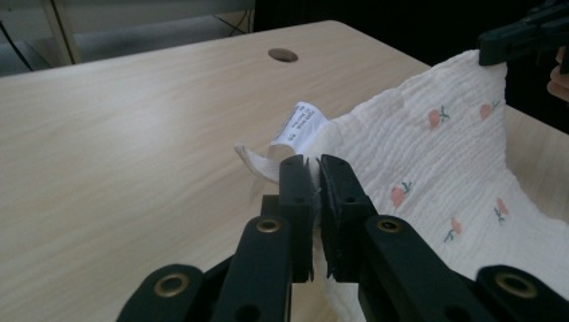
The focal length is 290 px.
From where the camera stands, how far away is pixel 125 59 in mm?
368

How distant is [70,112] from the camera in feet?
0.93

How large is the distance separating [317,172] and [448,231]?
196 millimetres

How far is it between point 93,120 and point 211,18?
1982mm

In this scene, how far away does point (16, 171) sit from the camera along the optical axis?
0.743ft

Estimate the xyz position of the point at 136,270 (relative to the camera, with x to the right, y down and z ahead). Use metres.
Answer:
(-0.098, 0.072, 0.191)

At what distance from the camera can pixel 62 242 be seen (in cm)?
19.5

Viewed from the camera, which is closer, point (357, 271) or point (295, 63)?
point (357, 271)

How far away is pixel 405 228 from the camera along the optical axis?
2.73 inches

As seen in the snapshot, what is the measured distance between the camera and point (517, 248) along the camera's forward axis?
0.25m

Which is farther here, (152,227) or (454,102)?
(454,102)

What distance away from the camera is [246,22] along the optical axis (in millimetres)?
1916

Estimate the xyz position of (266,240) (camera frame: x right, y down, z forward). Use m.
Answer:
(-0.004, 0.018, 0.066)

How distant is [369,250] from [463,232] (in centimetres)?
23.0

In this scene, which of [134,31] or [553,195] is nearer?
[553,195]

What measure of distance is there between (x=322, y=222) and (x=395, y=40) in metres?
1.12

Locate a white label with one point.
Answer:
(301, 124)

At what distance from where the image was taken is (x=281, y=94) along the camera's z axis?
379mm
